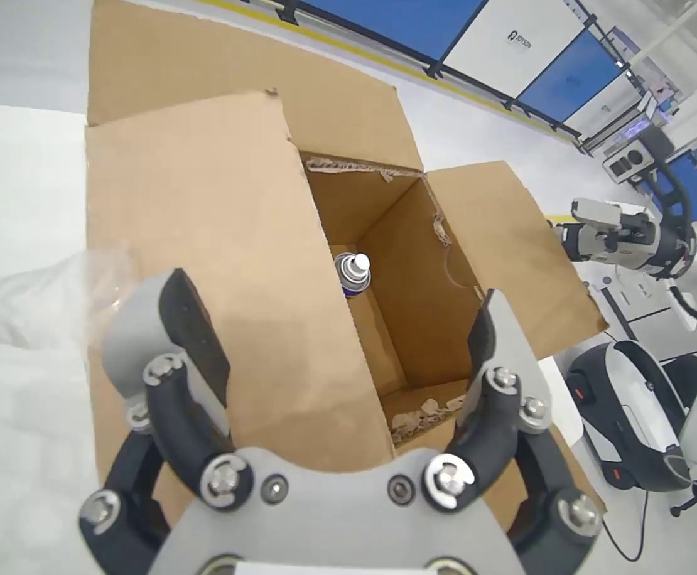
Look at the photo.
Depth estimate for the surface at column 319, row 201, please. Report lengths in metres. The surface at column 319, row 201 lies at roughly 0.318 m from the camera.
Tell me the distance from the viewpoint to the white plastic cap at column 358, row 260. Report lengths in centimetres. Looking through the camera, the white plastic cap at column 358, row 260 is about 28.2 cm away.
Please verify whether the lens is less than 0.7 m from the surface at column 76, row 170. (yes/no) Yes.
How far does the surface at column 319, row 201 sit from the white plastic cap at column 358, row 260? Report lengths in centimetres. The real-world distance between the white plastic cap at column 358, row 260 and the surface at column 319, row 201 is approximately 8.6 cm.
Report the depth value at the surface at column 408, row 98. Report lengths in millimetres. The range from the camera to the surface at column 408, row 98 is 2189 mm.
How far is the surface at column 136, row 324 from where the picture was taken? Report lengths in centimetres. In this image, the depth of the surface at column 136, row 324 is roughly 7.8 cm.
